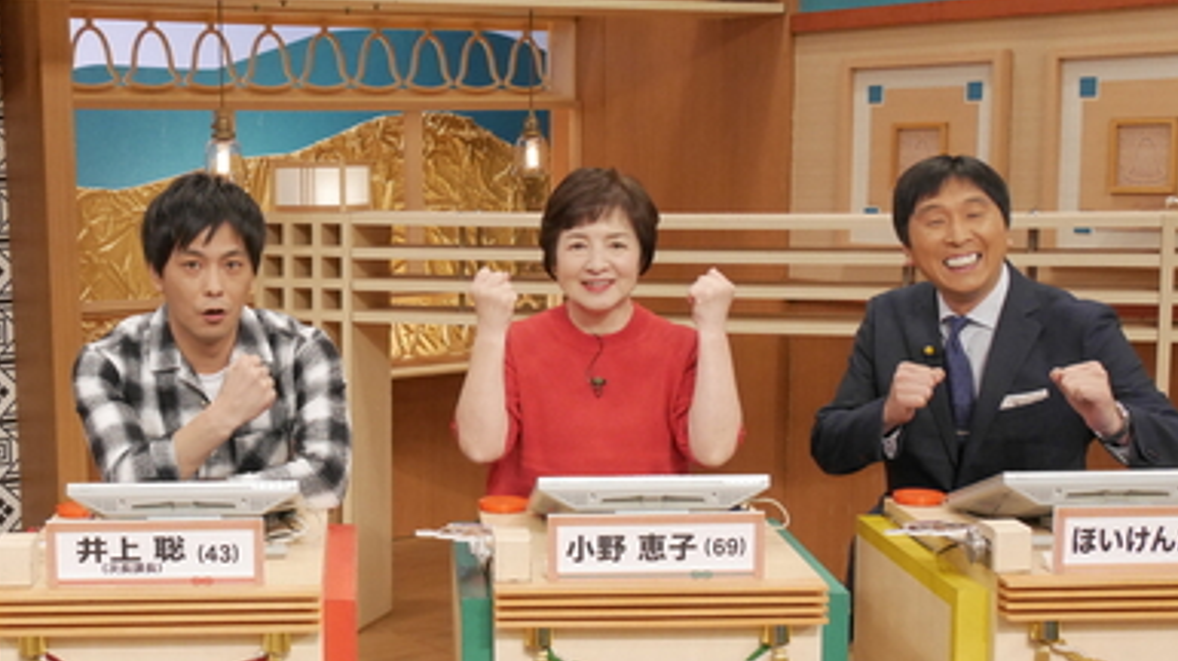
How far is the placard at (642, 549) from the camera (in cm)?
277.2
